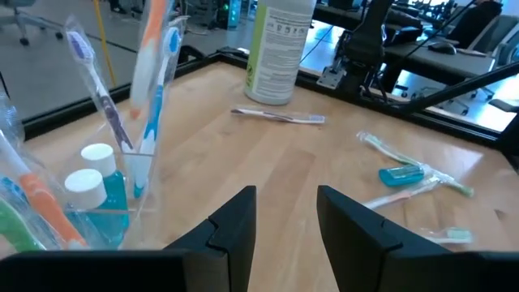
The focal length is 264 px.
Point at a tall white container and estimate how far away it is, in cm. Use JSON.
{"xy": [279, 48], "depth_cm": 49.2}
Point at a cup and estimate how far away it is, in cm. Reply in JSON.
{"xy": [96, 190], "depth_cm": 18.4}
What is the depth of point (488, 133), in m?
0.60
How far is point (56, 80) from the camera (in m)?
2.16
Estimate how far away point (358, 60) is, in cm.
61.5
